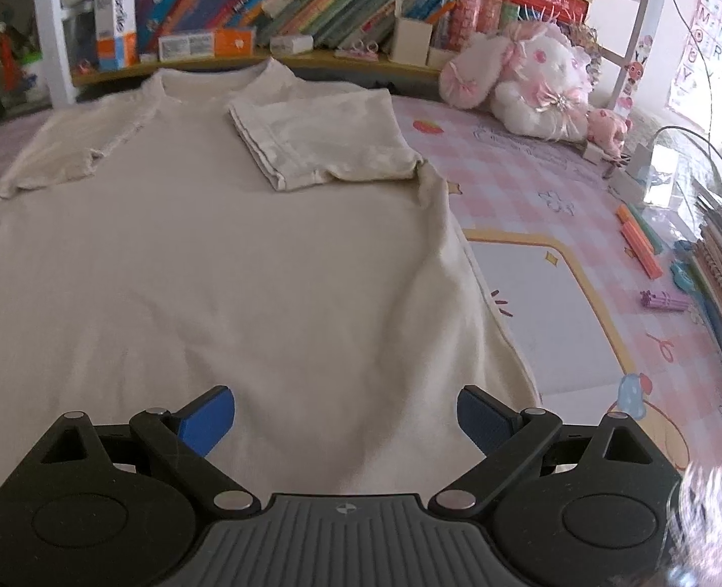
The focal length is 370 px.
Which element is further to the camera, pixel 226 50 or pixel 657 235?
pixel 226 50

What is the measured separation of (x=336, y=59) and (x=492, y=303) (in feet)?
1.457

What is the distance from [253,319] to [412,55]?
1.589 feet

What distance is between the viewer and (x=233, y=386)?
6.83 inches

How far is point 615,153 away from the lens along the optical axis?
1.477 feet

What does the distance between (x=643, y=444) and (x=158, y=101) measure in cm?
54.1

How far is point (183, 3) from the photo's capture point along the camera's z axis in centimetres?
41.2

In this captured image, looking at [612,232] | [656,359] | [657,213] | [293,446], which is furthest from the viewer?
[657,213]

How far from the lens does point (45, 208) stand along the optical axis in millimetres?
242

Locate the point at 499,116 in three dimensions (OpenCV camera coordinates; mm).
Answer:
(194, -245, 462)

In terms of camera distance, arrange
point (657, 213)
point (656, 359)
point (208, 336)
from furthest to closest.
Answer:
point (657, 213) → point (656, 359) → point (208, 336)

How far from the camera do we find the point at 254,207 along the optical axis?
267mm

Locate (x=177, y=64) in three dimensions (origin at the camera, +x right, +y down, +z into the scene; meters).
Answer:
(-0.265, -0.340, 0.435)

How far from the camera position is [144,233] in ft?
0.772

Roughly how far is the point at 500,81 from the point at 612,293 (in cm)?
33.7

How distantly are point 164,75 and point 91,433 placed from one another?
1.754 feet

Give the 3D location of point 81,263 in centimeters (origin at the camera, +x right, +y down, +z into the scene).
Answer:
(-19.2, -2.2, 20.9)

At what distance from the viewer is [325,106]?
405mm

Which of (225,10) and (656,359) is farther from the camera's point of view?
(225,10)

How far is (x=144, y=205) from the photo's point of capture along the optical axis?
256 mm

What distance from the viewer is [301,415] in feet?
0.554

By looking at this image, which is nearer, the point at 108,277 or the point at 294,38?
the point at 108,277

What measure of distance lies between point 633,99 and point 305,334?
68.3cm
